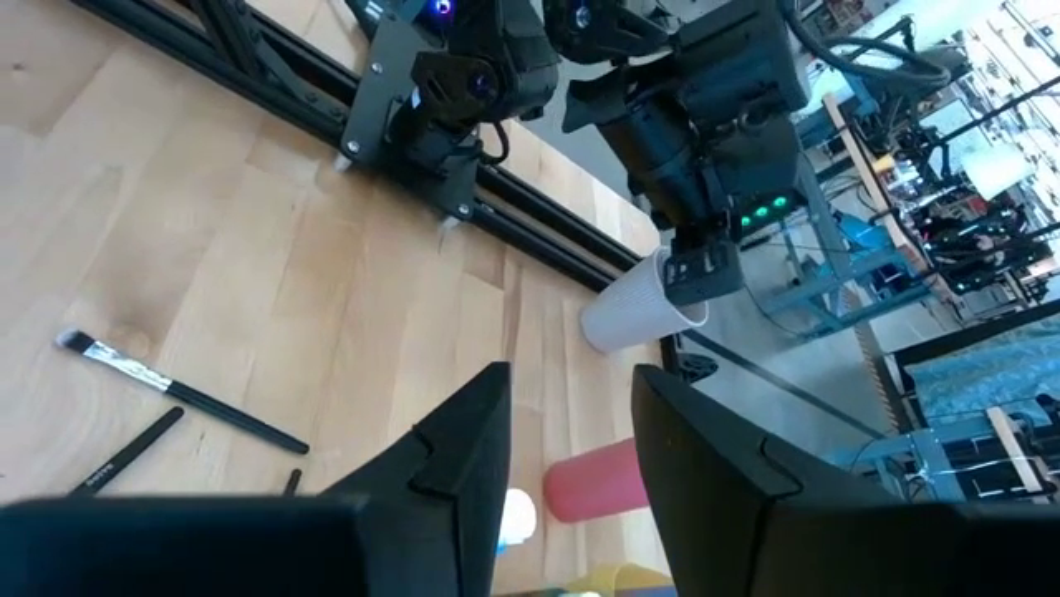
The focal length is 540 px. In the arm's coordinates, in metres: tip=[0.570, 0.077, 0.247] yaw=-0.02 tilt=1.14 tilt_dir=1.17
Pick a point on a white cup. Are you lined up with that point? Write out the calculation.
White cup: at (638, 307)
Spot straight below the gripper: (220, 568)
Offset right in the image ≈ 0.271 m
Offset up in the image ≈ 0.244 m
Image right, in the arm's axes = (cos(yaw), sin(yaw)) = (cos(-0.02), sin(-0.02)) = (1.000, -0.020)
Image up, in the arm's axes = (-sin(yaw), cos(yaw)) = (0.020, 1.000)
Move = offset right * image right + offset up * image up = 0.271 * (1.000, -0.020) + 0.244 * (0.020, 1.000) = (0.276, 0.239) m
Target = tip + move = (0.570, 0.077) + (0.276, 0.239) = (0.846, 0.316) m
Distance to move = sqrt(0.276^2 + 0.239^2) = 0.365 m
Lined up (within 0.02 m)? 0.365 >= 0.02, so no
